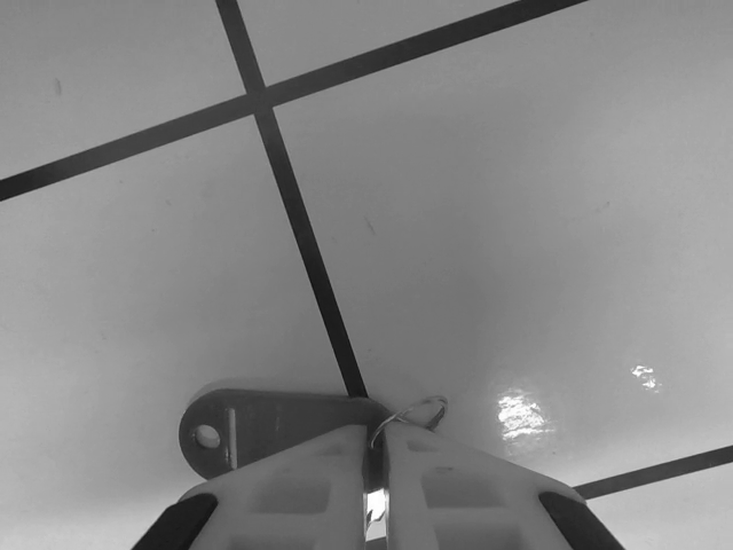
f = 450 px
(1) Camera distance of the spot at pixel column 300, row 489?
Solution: about 72 mm
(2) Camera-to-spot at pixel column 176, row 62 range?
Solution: about 87 mm
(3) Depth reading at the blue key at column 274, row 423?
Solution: about 97 mm
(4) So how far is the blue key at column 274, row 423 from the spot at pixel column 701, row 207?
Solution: about 97 mm
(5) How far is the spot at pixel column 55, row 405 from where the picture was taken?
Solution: about 99 mm
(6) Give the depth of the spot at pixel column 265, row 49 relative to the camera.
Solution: about 86 mm
